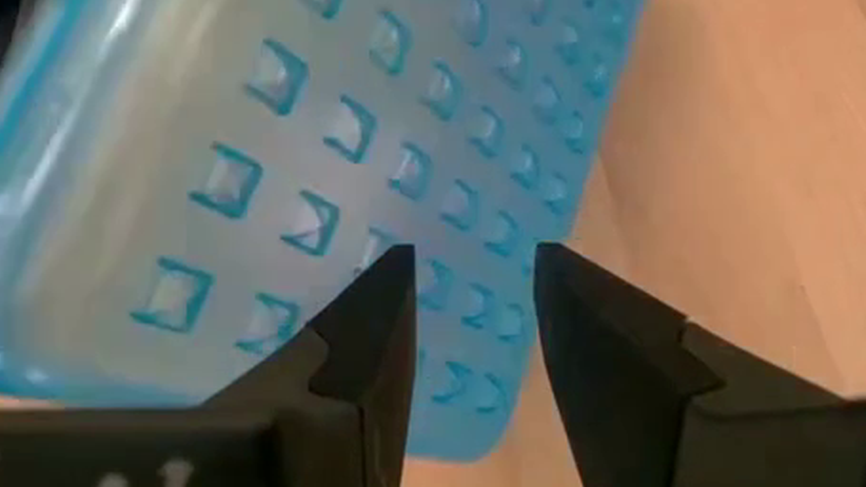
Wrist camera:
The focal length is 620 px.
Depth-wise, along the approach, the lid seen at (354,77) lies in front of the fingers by 0.017 m.
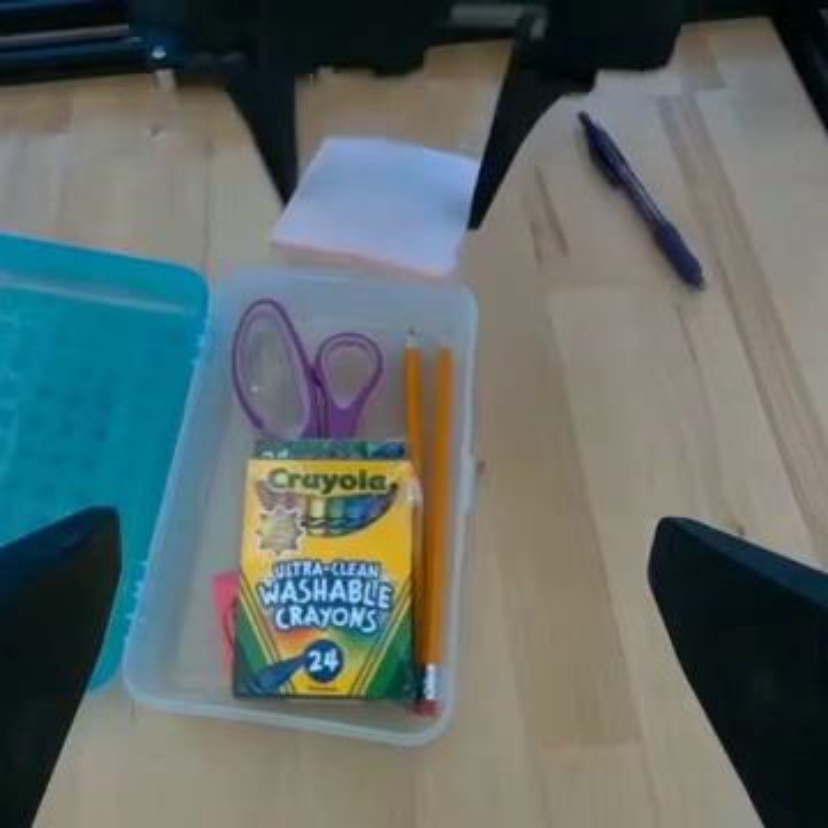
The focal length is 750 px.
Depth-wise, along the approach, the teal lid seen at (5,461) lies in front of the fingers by 0.239 m.
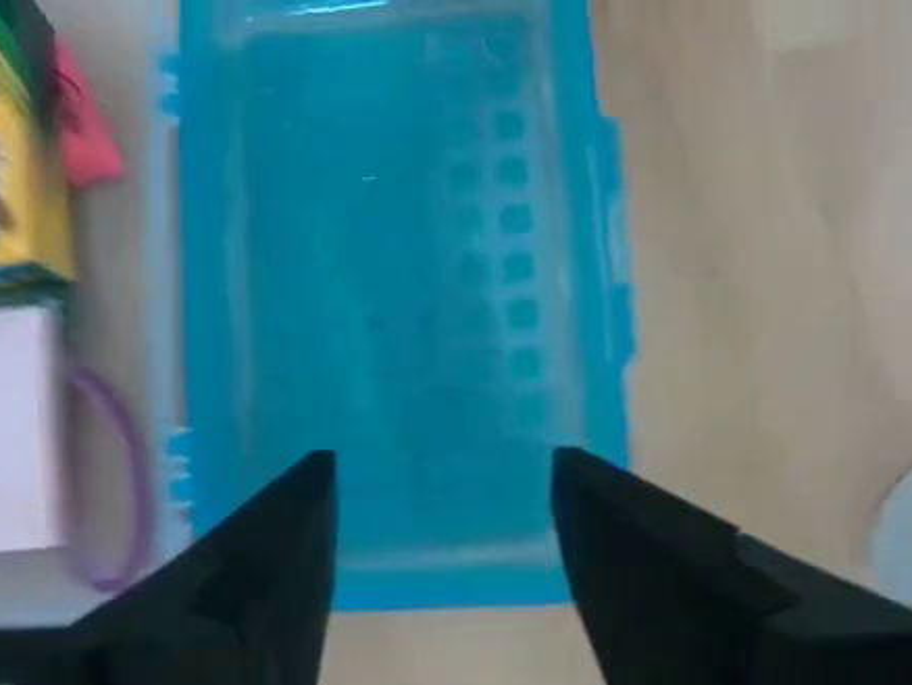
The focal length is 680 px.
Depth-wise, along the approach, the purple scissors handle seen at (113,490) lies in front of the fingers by 0.104 m.
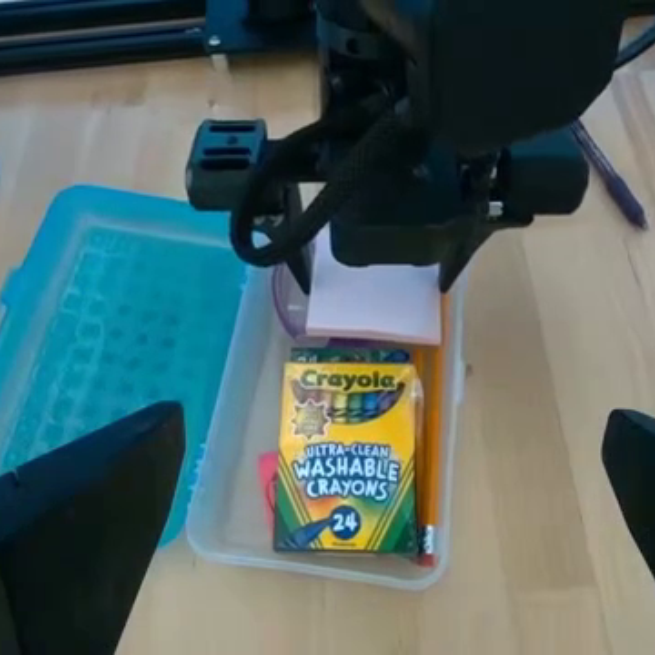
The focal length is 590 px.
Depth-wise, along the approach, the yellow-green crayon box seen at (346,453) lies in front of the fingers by 0.163 m.
